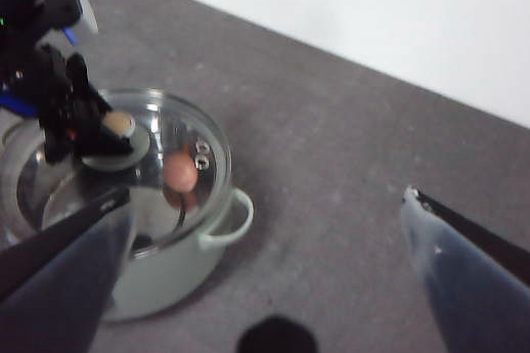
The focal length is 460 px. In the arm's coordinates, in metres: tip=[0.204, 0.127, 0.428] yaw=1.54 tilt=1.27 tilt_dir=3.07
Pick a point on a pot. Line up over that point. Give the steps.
Pot: pixel (181, 276)
Going straight down, the gripper lands: below the picture
Error right in the picture ≈ -0.038 m
Error up in the picture ≈ 0.173 m
Picture right, in the arm's axes = (cos(yaw), sin(yaw)) = (cos(1.54), sin(1.54)) = (0.031, 1.000)
Picture up, in the arm's axes = (-sin(yaw), cos(yaw)) = (-1.000, 0.031)
Move = error right × picture right + error up × picture up = -0.038 × (0.031, 1.000) + 0.173 × (-1.000, 0.031) = (-0.174, -0.033) m
Target = tip + move = (0.204, 0.127) + (-0.174, -0.033) = (0.030, 0.094) m
Distance to move = √((-0.174)² + (-0.033)²) = 0.177 m
Lined up before moving (within 0.02 m)? 0.177 ≥ 0.02, so no
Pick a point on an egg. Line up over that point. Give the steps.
Egg: pixel (178, 169)
Going straight down, the gripper lands: below the picture
Error right in the picture ≈ -0.063 m
Error up in the picture ≈ 0.301 m
Picture right, in the arm's axes = (cos(yaw), sin(yaw)) = (cos(1.54), sin(1.54)) = (0.031, 1.000)
Picture up, in the arm's axes = (-sin(yaw), cos(yaw)) = (-1.000, 0.031)
Move = error right × picture right + error up × picture up = -0.063 × (0.031, 1.000) + 0.301 × (-1.000, 0.031) = (-0.303, -0.054) m
Target = tip + move = (0.204, 0.127) + (-0.303, -0.054) = (-0.099, 0.073) m
Distance to move = √((-0.303)² + (-0.054)²) = 0.308 m
Lined up before moving (within 0.02 m)? 0.308 ≥ 0.02, so no
